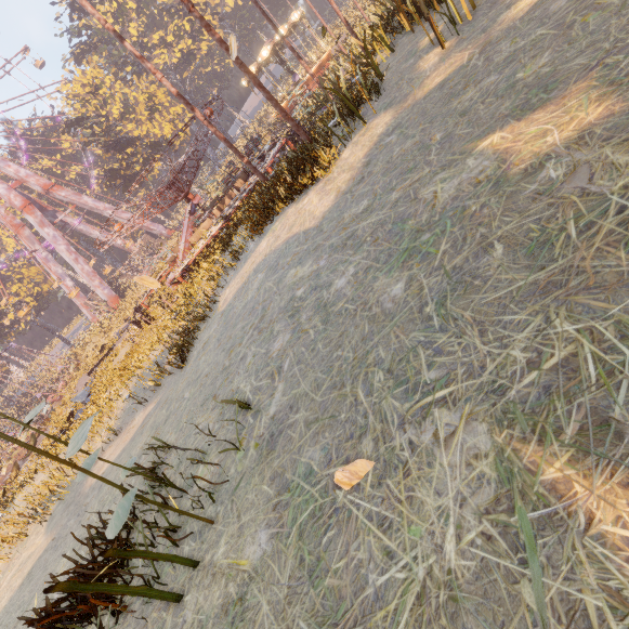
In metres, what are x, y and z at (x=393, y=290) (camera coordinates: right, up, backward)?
(0.63, 0.19, -2.71)

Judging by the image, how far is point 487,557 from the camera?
1.26 m

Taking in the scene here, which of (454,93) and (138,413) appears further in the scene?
(138,413)

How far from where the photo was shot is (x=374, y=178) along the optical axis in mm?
4774

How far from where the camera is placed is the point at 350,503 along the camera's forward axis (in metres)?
1.83

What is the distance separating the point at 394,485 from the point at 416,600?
45cm

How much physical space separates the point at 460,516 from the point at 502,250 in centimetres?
151

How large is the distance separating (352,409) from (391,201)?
252 cm

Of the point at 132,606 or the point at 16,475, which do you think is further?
the point at 16,475

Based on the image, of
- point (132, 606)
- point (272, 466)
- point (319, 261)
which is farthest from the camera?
point (319, 261)

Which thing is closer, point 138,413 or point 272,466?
point 272,466

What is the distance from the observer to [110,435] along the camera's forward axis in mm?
8757

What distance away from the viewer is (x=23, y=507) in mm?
8670

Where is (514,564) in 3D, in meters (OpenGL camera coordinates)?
(0.70, -0.87, -1.19)

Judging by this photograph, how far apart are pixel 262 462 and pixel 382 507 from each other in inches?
47.3

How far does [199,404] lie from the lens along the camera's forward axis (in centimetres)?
450

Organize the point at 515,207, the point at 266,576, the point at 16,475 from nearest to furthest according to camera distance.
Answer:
1. the point at 266,576
2. the point at 515,207
3. the point at 16,475

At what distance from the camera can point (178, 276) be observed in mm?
13875

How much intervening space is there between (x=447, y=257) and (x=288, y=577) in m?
2.20

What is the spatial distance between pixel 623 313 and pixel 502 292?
570 millimetres

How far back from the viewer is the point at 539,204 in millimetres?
2102

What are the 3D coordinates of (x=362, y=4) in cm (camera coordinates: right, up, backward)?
(456, 2930, -3242)

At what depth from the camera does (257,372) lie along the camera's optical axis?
3.69 meters
